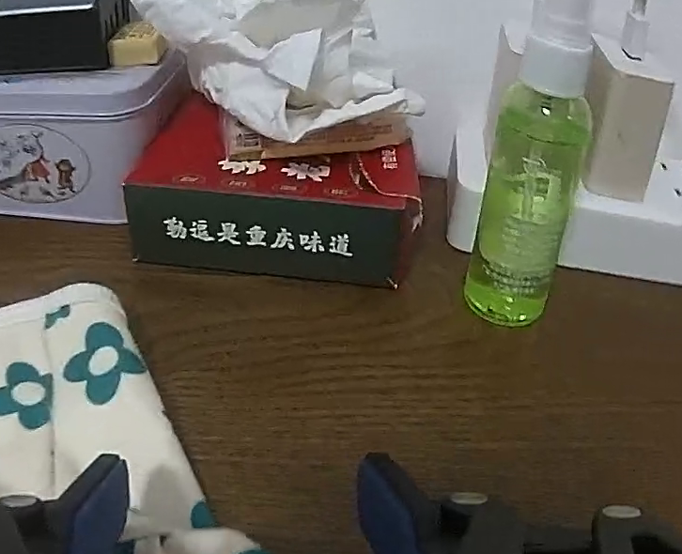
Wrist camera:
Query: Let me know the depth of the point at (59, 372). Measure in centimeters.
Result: approximately 20.2 cm
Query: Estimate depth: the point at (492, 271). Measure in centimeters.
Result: approximately 25.0 cm
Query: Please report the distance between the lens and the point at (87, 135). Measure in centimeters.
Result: approximately 26.9 cm
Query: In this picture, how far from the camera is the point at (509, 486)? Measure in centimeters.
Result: approximately 19.7 cm
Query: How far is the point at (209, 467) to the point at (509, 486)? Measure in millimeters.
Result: approximately 88 mm
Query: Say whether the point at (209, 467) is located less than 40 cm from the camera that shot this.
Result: yes
